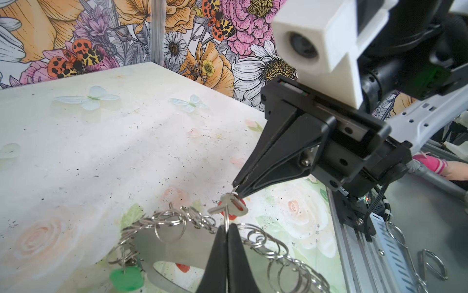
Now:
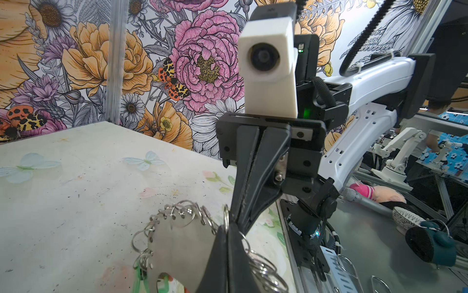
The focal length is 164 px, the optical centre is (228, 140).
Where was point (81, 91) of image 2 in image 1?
[128, 27]
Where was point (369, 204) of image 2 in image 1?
[435, 179]
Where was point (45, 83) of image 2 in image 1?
[98, 16]
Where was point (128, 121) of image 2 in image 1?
[171, 64]
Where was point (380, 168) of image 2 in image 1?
[456, 143]
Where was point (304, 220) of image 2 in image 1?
[355, 183]
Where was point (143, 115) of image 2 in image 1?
[185, 58]
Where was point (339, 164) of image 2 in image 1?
[425, 124]
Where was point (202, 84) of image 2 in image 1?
[251, 20]
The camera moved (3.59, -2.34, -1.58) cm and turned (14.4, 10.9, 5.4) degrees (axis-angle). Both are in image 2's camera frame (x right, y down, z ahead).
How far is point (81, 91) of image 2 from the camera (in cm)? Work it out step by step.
Same point in image 1: (128, 27)
Lens distortion: small, but non-square pixels can throw off triangulation
Estimated depth: about 58.3 cm
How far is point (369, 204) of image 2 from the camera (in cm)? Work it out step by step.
Same point in image 1: (435, 179)
Lens distortion: small, but non-square pixels can throw off triangulation
Estimated depth: about 63.5 cm
